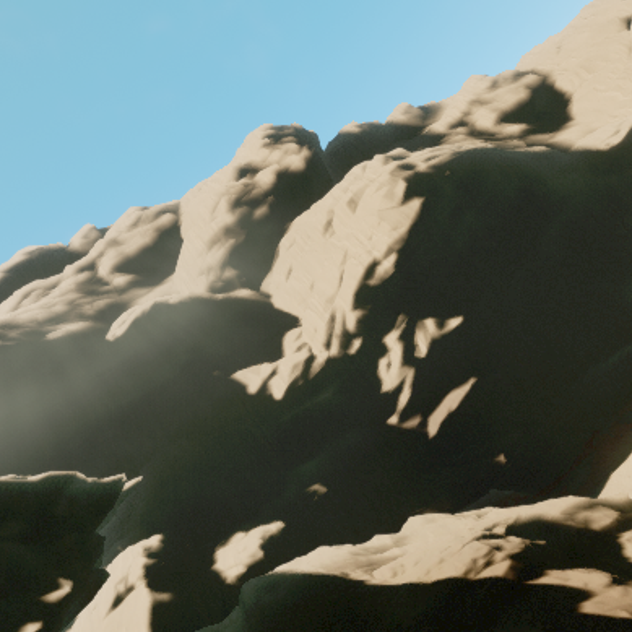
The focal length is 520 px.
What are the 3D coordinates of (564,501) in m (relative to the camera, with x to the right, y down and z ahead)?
(10.71, 7.95, 22.13)

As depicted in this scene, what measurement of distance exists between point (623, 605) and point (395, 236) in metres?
42.8

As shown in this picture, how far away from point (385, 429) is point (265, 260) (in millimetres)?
33101

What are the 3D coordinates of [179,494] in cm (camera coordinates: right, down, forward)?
(-1252, 1644, 4831)

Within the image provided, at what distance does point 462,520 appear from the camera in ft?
80.8

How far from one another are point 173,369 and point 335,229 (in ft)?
88.0

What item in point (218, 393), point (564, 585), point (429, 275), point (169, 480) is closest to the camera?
point (564, 585)

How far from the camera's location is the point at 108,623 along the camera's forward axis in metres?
37.9

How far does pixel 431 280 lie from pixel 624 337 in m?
19.4

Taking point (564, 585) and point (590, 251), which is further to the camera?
point (590, 251)

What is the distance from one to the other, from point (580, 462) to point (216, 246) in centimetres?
5137

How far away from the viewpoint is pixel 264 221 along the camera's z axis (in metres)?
75.0

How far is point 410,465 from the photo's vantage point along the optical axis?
47810mm

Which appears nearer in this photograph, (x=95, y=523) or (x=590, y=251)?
(x=95, y=523)

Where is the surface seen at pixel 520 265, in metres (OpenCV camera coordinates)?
(22.36, -5.52, 56.10)

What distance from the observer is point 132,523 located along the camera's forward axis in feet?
165

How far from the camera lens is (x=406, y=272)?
53.9 m

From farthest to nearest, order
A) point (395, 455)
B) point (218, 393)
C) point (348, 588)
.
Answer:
1. point (218, 393)
2. point (395, 455)
3. point (348, 588)

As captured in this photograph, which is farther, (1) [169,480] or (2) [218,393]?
(2) [218,393]

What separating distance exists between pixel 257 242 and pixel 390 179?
931 inches

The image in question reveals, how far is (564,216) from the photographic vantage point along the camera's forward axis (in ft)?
196

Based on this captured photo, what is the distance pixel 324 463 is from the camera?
48160mm

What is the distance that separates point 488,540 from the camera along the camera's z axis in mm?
18738
